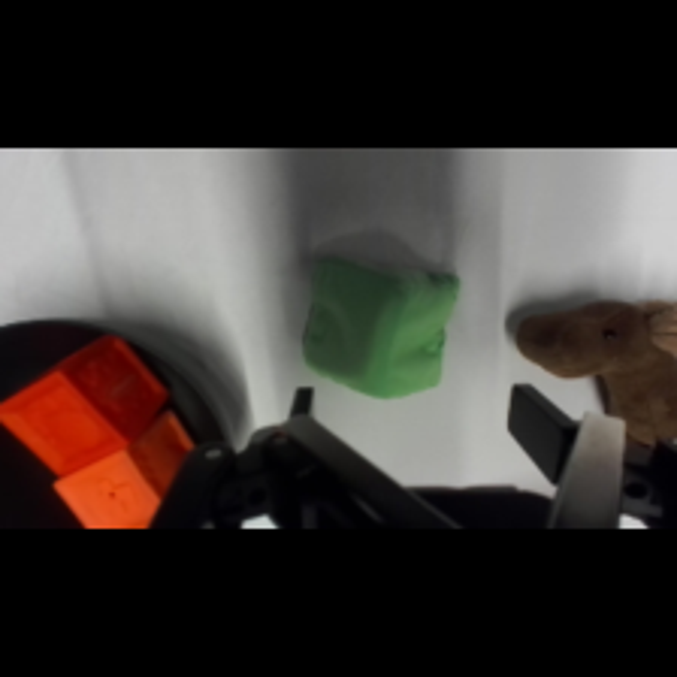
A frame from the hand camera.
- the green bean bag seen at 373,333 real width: 0.094 m
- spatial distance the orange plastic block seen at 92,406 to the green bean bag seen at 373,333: 0.161 m
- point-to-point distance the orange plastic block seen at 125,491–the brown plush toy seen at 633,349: 0.312 m
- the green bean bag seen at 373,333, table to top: 0.048 m
